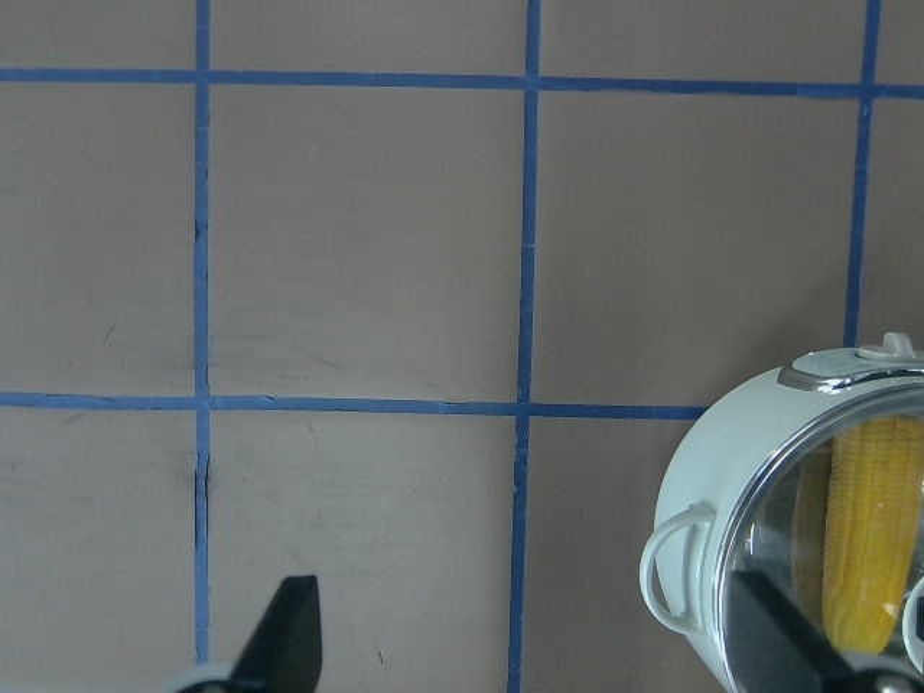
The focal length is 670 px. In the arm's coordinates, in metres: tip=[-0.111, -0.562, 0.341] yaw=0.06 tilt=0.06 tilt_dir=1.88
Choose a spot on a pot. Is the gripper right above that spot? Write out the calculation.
Pot: pixel (816, 498)
Going straight down, the gripper lands at: (489, 403)
Gap right in the image ≈ 0.225 m
Gap up in the image ≈ -0.065 m
Image right, in the arm's axes = (cos(yaw), sin(yaw)) = (cos(0.06), sin(0.06)) = (0.998, 0.060)
Image up, in the arm's axes = (-sin(yaw), cos(yaw)) = (-0.060, 0.998)
Move = gap right · image right + gap up · image up = 0.225 · (0.998, 0.060) + (-0.065) · (-0.060, 0.998) = (0.228, -0.051) m
Goal = tip + move = (-0.111, -0.562) + (0.228, -0.051) = (0.117, -0.613) m
Length of the move = √(0.228² + (-0.051)²) = 0.234 m
Lined up (within 0.02 m)? 0.234 ≥ 0.02, so no
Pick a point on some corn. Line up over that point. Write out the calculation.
Corn: pixel (877, 462)
Going straight down, the gripper lands at: (489, 403)
Gap right in the image ≈ 0.234 m
Gap up in the image ≈ -0.028 m
Image right, in the arm's axes = (cos(yaw), sin(yaw)) = (cos(0.06), sin(0.06)) = (0.998, 0.060)
Image up, in the arm's axes = (-sin(yaw), cos(yaw)) = (-0.060, 0.998)
Move = gap right · image right + gap up · image up = 0.234 · (0.998, 0.060) + (-0.028) · (-0.060, 0.998) = (0.235, -0.014) m
Goal = tip + move = (-0.111, -0.562) + (0.235, -0.014) = (0.124, -0.576) m
Length of the move = √(0.235² + (-0.014)²) = 0.235 m
Already lined up (within 0.02 m)? 0.235 ≥ 0.02, so no
